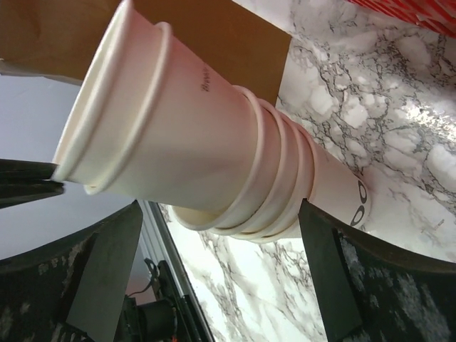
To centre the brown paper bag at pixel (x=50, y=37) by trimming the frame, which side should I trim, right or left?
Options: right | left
right
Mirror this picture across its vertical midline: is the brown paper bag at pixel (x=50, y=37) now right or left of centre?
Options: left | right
right
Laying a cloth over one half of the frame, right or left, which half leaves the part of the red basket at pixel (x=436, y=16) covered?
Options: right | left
right
